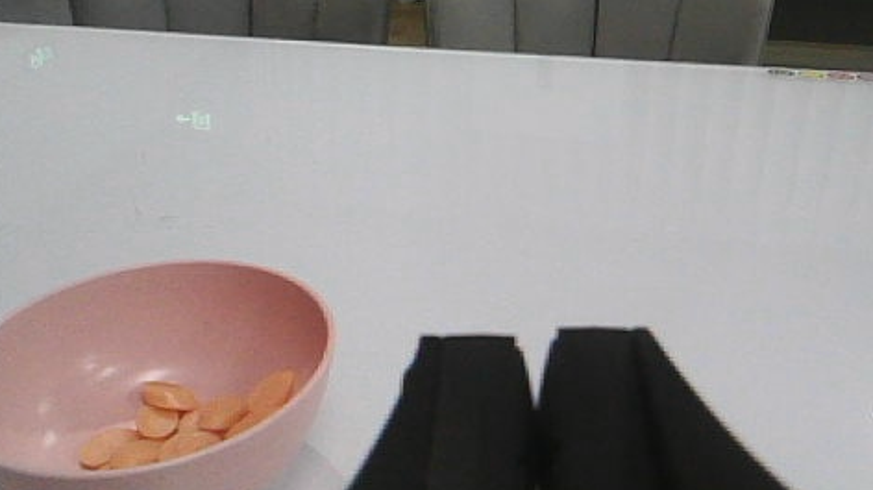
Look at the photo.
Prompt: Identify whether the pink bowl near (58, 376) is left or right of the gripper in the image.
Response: left

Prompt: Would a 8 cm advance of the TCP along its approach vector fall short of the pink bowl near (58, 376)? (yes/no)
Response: yes

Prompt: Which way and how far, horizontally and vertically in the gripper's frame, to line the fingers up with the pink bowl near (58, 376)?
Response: left by 17.9 cm, down by 13.3 cm

